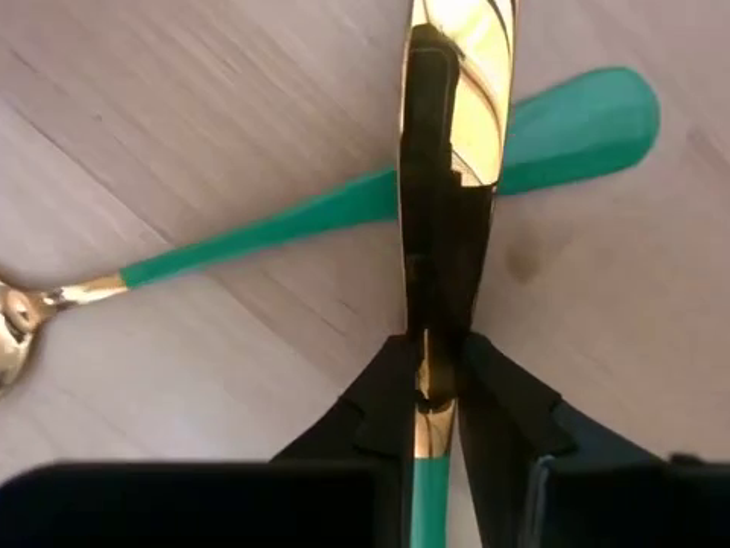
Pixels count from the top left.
Check whether the spoon at pixel x=92, y=289 sits less than 16 centimeters away from the jaw tips.
yes
Check whether the knife at pixel x=450, y=92 sits less than 3 centimeters away from the jaw tips.
no
